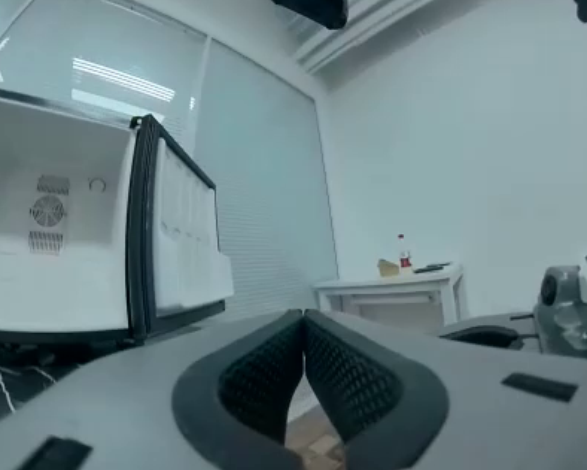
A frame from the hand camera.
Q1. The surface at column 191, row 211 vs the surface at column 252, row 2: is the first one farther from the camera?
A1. no

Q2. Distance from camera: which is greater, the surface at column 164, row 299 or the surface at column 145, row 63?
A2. surface at column 145, row 63

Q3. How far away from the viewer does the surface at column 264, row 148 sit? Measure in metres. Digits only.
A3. 1.35

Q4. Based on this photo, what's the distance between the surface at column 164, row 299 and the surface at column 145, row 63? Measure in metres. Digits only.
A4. 1.23

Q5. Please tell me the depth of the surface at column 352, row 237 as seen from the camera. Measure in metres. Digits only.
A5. 1.66

